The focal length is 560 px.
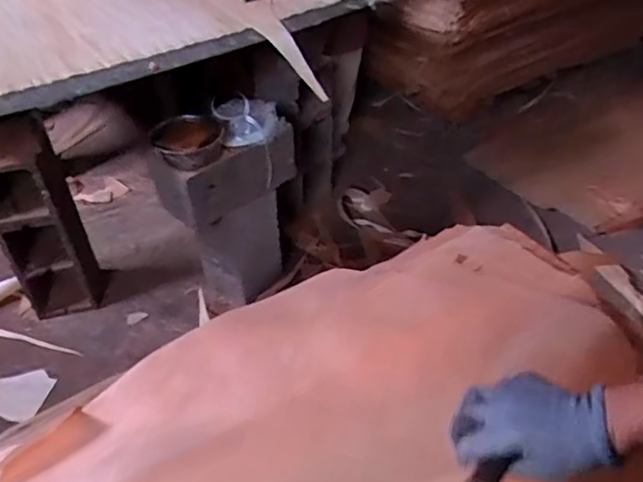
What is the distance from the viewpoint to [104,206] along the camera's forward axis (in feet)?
7.565

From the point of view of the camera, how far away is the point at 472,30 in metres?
2.122

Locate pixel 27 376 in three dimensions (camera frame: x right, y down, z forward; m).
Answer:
(-0.855, 0.394, 1.609)

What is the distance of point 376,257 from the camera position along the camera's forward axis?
2.014 m

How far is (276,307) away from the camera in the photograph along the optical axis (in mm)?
952

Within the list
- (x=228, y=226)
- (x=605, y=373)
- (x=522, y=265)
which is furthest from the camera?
(x=228, y=226)

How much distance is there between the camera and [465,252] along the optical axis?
101.1cm

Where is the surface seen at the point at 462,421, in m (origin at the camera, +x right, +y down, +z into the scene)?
(0.125, 0.160, 0.503)

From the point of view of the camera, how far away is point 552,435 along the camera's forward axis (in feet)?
1.521

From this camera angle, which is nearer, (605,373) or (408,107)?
(605,373)

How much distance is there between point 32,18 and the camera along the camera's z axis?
5.168ft

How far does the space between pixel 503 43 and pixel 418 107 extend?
0.579m

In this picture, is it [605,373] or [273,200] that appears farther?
[273,200]

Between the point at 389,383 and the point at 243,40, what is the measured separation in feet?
3.598

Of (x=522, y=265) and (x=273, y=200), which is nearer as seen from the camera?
(x=522, y=265)

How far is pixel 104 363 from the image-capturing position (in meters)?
1.744

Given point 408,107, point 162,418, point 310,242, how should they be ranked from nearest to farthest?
point 162,418 < point 310,242 < point 408,107

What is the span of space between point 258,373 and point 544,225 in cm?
165.2

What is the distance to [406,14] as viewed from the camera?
7.628ft

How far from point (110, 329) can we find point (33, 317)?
9.32 inches

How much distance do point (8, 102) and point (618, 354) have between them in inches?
49.25

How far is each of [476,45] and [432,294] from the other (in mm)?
1580

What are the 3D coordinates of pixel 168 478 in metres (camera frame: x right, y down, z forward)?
(-0.174, 0.270, 0.633)
